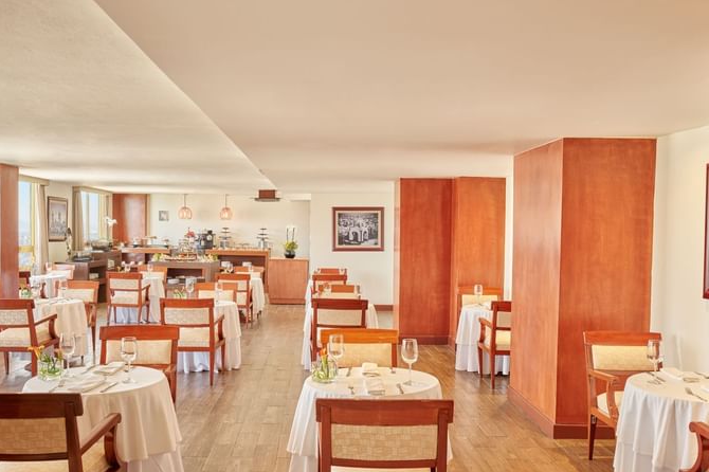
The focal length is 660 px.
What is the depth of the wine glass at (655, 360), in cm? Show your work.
Edge pixels: (651, 338), (655, 378)
True size ≈ 25.3 cm
Size in pixels = √((655 − 651)² + (378 − 338)²) = 40 px
Distance from the camera = focal length × true size ÷ size in pixels = 660 × 25.3 ÷ 40 = 417.4 cm
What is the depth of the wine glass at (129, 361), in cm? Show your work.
Edge pixels: (128, 337), (128, 382)
True size ≈ 27.1 cm
Size in pixels = 382 − 337 = 45 px
Distance from the camera = focal length × true size ÷ size in pixels = 660 × 27.1 ÷ 45 = 397.5 cm
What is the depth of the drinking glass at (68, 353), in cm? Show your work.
Edge pixels: (63, 333), (66, 372)
True size ≈ 23.2 cm
Size in pixels = √((66 − 63)² + (372 − 333)²) = 39 px
Distance from the camera = focal length × true size ÷ size in pixels = 660 × 23.2 ÷ 39 = 392.6 cm
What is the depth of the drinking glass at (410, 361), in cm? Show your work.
Edge pixels: (408, 338), (411, 385)
True size ≈ 27.0 cm
Size in pixels = √((411 − 408)² + (385 − 338)²) = 47 px
Distance from the camera = focal length × true size ÷ size in pixels = 660 × 27.0 ÷ 47 = 379.1 cm
